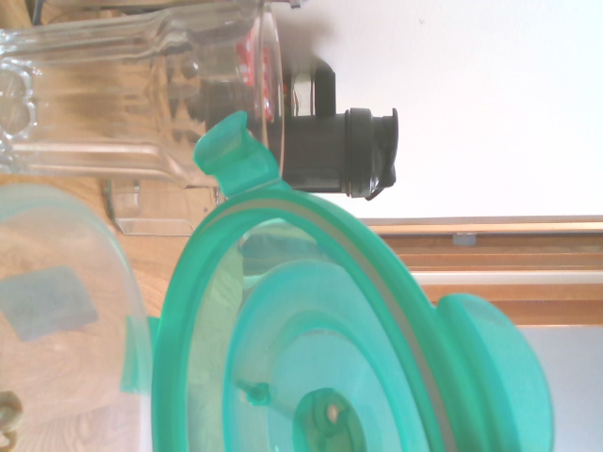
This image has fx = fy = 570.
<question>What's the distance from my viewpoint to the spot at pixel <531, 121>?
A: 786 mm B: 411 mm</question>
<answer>A</answer>
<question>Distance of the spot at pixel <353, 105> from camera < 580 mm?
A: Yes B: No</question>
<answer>B</answer>
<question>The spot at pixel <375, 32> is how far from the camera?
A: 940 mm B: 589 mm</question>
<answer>B</answer>
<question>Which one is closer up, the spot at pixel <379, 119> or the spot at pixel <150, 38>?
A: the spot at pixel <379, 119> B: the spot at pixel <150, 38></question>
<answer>B</answer>
